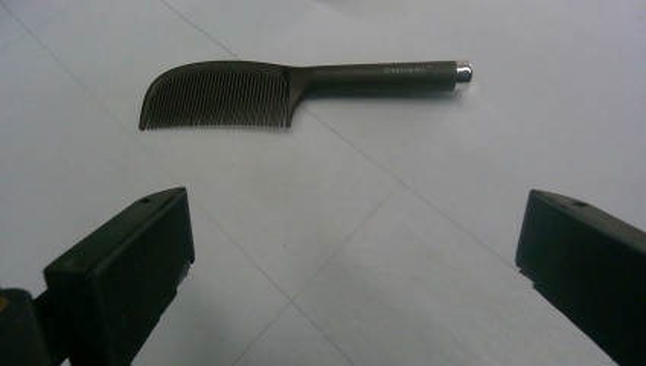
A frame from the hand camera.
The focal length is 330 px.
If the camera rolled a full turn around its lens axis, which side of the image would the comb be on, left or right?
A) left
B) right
A
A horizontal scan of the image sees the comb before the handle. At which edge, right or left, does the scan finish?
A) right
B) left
A
